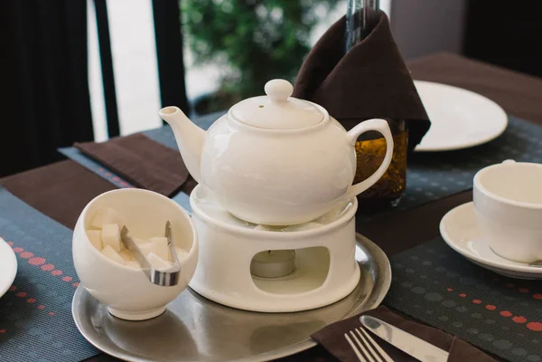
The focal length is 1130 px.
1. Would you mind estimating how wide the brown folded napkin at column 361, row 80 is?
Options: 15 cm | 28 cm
15 cm
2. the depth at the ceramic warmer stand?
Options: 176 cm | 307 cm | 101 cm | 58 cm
101 cm
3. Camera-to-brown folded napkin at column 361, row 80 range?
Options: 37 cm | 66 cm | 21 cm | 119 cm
119 cm
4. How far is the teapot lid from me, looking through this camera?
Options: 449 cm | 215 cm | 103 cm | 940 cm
103 cm
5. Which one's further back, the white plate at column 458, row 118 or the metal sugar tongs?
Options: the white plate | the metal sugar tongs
the white plate
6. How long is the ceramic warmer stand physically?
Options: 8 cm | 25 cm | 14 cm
14 cm
